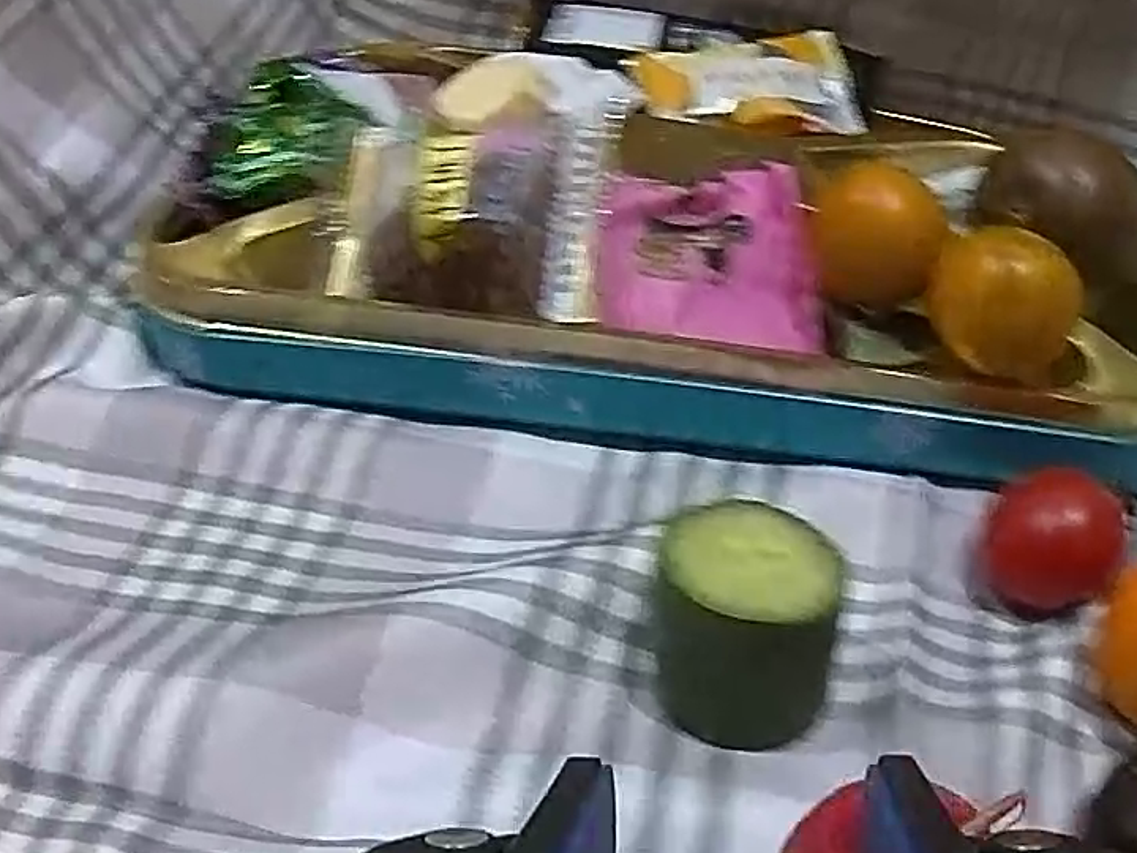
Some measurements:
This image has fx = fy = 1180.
<question>Suppose you trimmed away the left half of the picture. Would most of the cherry tomato at pixel x=1054, y=541 remain?</question>
<answer>Yes.</answer>
<question>If the tray at pixel x=255, y=305 were pushed a little toward the left edge of the frame, would it get farther from the centre?</question>
<answer>Yes.</answer>
<question>Would the test x > width / 2 evaluate to true for the tray at pixel x=255, y=305?</question>
<answer>No.</answer>
